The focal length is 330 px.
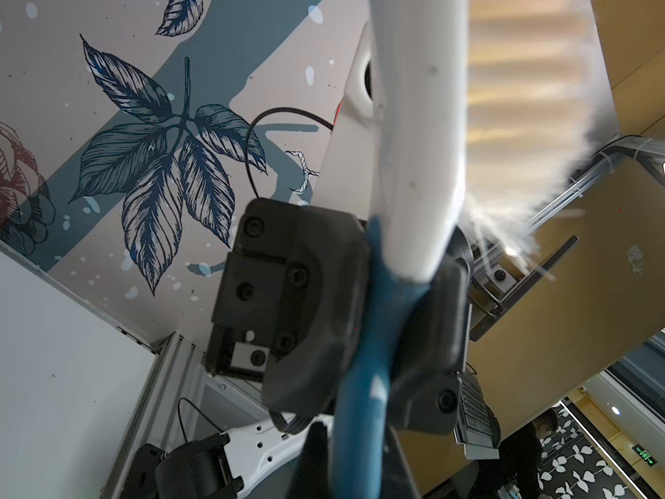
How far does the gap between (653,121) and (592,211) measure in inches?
8.39

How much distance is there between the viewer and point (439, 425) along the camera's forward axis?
4.77 inches

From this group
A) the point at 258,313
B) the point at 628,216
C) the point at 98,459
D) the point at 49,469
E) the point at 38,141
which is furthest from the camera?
the point at 628,216

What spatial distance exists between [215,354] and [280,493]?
60.8 cm

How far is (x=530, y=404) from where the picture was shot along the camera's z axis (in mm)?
1071

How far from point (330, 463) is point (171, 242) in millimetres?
604

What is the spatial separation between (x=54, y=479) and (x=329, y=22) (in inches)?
25.22

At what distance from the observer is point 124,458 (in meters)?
0.45

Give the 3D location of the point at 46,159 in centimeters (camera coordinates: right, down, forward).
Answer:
(-42.4, -12.6, 52.7)

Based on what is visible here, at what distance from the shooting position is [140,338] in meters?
0.67

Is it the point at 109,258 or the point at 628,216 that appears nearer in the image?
the point at 109,258

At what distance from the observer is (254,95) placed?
529 millimetres

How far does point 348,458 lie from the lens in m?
0.07

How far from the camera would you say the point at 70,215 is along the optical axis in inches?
22.18

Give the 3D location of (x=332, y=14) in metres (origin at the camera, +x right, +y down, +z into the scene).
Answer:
(0.002, -0.328, 0.499)

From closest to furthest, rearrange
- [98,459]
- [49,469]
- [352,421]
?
[352,421], [49,469], [98,459]

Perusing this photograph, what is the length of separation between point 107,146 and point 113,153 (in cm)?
1.1

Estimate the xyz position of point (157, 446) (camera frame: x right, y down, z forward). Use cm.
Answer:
(-24.4, 26.0, 48.5)

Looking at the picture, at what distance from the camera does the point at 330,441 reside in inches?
2.94

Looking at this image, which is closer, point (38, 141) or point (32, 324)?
point (32, 324)

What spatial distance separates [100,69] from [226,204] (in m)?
0.24

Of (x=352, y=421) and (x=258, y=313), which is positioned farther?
(x=258, y=313)

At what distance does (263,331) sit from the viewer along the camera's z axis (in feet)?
0.45
